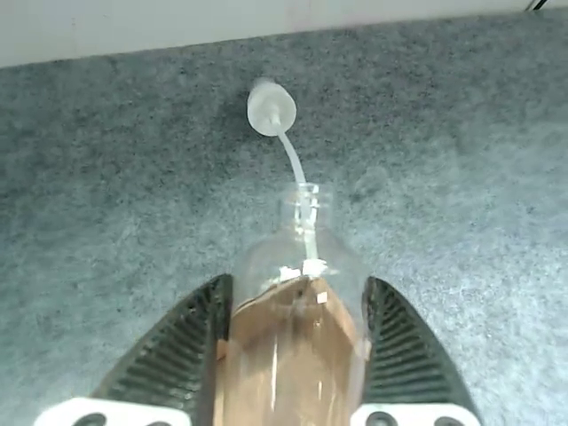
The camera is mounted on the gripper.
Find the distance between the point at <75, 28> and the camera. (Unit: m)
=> Around 0.216 m.
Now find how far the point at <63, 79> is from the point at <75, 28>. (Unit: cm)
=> The distance is about 2.8 cm.
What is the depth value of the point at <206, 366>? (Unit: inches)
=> It's 3.6 in away.
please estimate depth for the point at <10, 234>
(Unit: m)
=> 0.181 m from the camera.
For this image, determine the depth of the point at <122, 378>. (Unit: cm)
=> 8.2 cm.
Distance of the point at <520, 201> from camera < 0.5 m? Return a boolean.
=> true
